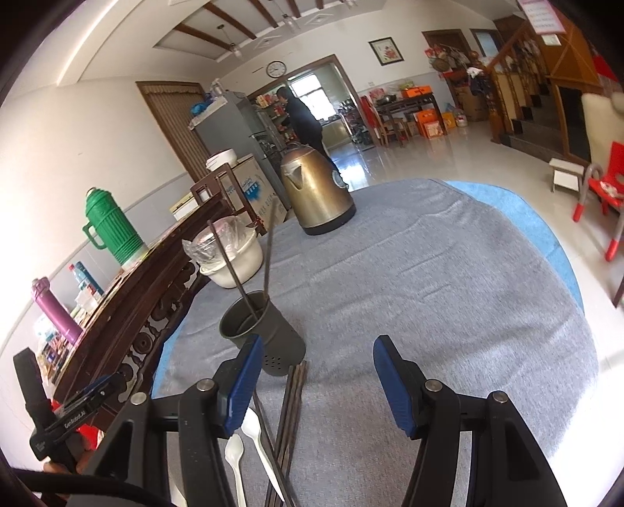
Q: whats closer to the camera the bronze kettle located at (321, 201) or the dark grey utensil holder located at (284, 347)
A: dark grey utensil holder
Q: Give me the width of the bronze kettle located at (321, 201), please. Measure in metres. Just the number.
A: 0.137
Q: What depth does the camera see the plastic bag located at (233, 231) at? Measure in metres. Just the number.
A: 0.545
